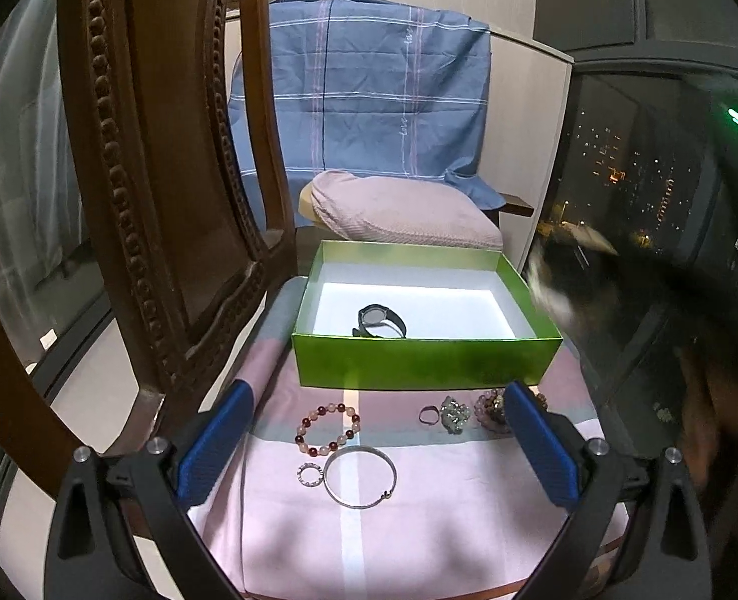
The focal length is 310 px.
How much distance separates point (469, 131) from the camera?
942mm

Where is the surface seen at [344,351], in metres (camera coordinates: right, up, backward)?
(-0.022, -0.046, -0.274)

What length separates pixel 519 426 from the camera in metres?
0.09

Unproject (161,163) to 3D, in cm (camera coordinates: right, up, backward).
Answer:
(-14.2, 9.1, -15.9)

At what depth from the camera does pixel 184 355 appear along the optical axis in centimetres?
19.2

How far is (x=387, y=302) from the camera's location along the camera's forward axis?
432 millimetres

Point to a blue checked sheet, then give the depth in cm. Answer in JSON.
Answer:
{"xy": [362, 86], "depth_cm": 87.7}

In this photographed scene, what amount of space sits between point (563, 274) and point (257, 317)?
3.761ft

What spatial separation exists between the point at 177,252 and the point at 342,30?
3.460 ft

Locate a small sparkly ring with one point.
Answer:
[309, 475]

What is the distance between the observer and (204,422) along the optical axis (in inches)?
3.15

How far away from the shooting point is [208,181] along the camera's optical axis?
0.724 feet

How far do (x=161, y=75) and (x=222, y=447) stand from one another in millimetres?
228

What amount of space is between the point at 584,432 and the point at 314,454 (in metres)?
0.28

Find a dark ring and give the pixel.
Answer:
(429, 415)

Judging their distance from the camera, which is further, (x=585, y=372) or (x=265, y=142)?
(x=585, y=372)

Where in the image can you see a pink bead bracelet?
(491, 409)

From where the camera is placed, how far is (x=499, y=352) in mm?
278

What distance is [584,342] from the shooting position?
0.88 m

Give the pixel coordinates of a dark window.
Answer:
(627, 176)

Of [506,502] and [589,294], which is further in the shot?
[589,294]

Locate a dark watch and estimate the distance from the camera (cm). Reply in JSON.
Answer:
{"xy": [379, 322], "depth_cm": 38.6}

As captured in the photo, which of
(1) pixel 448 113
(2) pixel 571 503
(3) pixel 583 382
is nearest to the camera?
(2) pixel 571 503
